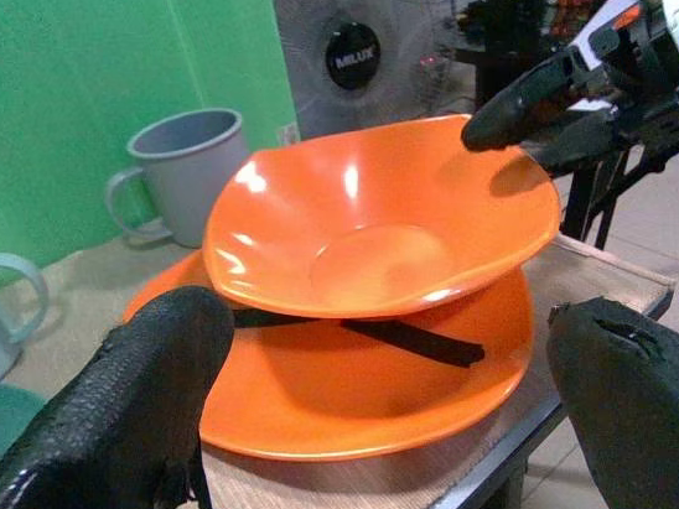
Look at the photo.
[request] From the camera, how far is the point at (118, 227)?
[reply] about 416 millimetres
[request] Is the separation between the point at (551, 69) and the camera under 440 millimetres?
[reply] yes
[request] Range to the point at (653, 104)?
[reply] about 222 millimetres
